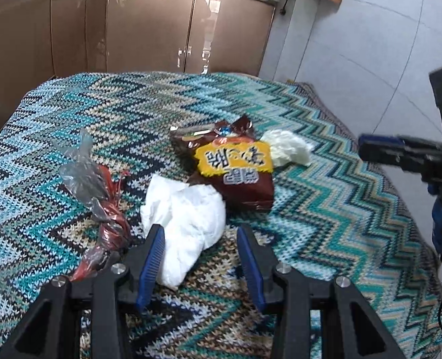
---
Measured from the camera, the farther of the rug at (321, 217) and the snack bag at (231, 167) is the rug.
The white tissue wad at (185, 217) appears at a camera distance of 134 mm.
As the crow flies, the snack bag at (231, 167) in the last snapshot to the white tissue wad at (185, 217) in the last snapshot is 49 mm.
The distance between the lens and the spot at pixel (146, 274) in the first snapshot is 77 mm.
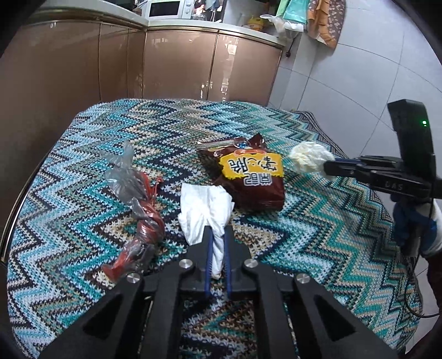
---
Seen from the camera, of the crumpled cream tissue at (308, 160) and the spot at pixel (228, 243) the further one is the crumpled cream tissue at (308, 160).
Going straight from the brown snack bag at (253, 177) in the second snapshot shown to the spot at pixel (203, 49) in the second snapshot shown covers 1076 mm.
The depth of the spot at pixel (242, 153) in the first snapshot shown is 159 mm.
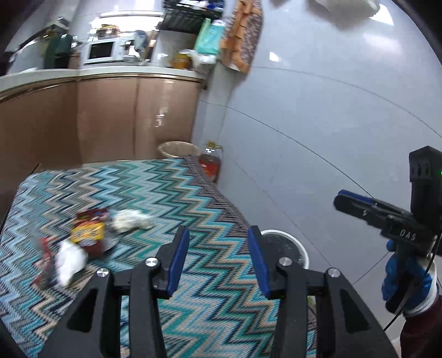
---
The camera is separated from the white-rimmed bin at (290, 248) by 646 mm.
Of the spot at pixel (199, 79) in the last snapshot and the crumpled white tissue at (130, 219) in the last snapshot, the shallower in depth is the crumpled white tissue at (130, 219) in the last snapshot.
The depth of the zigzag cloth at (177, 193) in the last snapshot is 402 mm.
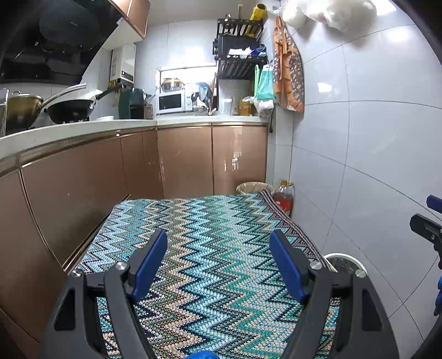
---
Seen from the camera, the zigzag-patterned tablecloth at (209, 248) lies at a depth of 383 mm.
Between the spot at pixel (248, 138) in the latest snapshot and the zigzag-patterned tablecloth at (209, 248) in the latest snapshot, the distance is 1116 mm.
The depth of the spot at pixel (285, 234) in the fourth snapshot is 417 mm.
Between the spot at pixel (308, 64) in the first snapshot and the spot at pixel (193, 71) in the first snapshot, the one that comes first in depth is the spot at pixel (308, 64) in the first snapshot.
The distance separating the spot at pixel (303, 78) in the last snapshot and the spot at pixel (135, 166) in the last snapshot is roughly 1194 mm.
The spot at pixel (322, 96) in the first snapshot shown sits 861 mm from the camera.
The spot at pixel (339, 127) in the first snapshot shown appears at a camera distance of 348 mm.
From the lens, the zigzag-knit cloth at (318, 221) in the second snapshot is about 166 mm away.
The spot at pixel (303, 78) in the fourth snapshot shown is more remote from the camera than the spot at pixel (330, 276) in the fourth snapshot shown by 780 mm.
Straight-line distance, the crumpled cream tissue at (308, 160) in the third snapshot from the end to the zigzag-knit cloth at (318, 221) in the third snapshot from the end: 73 mm.
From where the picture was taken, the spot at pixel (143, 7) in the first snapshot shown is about 716 mm away.
